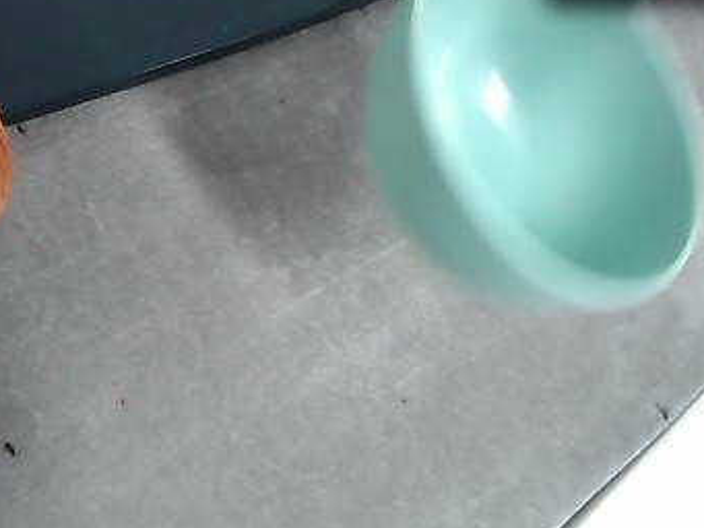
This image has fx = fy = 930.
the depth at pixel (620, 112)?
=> about 35.9 centimeters
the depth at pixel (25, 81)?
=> about 35.6 centimeters
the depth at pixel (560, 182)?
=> about 36.6 centimeters
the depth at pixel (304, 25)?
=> about 44.8 centimeters
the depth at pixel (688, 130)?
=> about 34.8 centimeters
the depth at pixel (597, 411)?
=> about 45.3 centimeters
